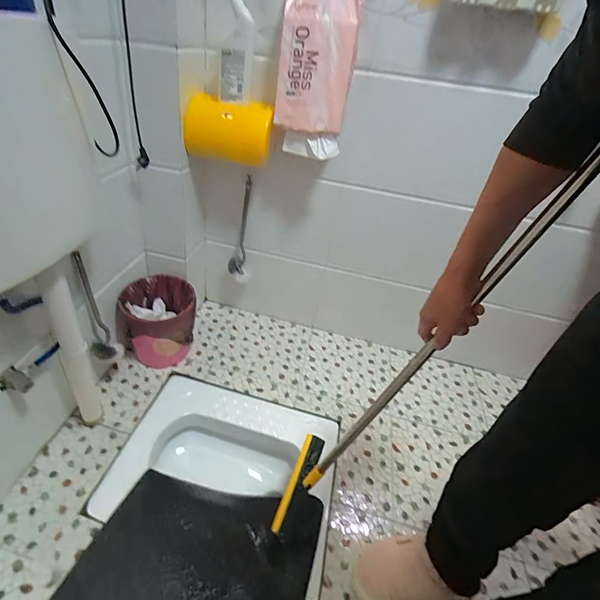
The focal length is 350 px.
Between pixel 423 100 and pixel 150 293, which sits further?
pixel 150 293

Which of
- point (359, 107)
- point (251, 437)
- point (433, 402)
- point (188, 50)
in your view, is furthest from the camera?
point (433, 402)

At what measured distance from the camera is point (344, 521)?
0.905 meters

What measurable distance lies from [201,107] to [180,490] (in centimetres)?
97.1

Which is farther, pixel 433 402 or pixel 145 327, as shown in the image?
pixel 433 402

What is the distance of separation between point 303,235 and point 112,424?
2.600 feet

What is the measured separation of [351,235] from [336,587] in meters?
0.908

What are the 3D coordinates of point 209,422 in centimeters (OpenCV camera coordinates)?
(-27.2, 35.6, 106.0)

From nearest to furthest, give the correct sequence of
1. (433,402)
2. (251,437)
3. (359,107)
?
1. (359,107)
2. (251,437)
3. (433,402)

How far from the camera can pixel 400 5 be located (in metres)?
0.848

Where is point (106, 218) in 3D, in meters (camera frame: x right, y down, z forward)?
(-0.572, -0.240, 0.983)

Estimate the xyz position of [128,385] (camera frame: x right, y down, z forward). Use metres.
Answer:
(-0.529, 0.258, 1.069)

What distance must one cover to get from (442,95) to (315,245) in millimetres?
564

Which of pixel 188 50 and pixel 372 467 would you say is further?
pixel 372 467

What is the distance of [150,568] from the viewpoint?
0.763 m

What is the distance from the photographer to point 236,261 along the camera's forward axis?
4.133 feet

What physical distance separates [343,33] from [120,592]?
1309mm

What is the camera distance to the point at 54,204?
875mm

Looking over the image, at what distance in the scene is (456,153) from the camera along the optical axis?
108.4 centimetres

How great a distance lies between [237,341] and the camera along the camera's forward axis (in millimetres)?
1272

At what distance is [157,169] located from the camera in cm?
91.7

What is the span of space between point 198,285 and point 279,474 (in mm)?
697

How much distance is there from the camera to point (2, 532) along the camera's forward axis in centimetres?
75.2
